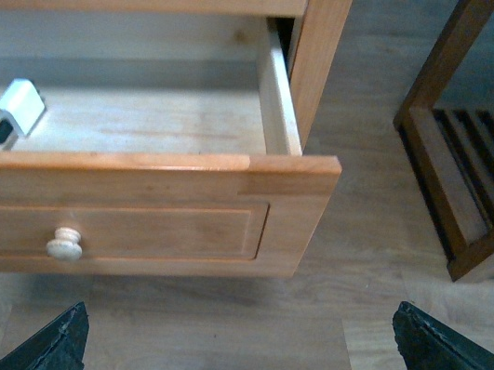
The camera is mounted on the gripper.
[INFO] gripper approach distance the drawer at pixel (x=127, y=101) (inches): 13.9
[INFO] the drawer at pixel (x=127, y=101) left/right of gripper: left
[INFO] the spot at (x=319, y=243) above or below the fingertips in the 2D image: above
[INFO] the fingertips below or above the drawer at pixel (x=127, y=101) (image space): below
